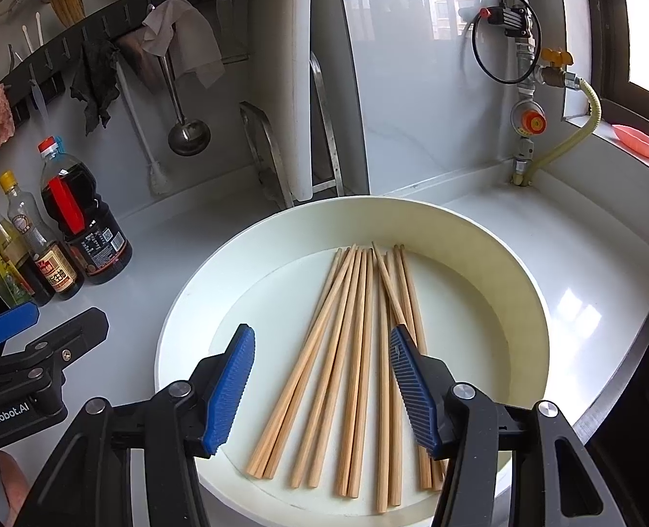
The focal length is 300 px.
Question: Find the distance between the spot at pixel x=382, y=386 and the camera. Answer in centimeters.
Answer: 20.5

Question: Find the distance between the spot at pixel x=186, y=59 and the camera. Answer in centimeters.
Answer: 32.8

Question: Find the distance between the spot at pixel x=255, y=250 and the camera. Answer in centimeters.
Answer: 29.9

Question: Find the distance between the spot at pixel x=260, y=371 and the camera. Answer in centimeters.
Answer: 23.6

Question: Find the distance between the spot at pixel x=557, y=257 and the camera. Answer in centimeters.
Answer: 29.6

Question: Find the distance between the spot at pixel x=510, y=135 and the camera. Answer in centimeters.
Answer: 40.1

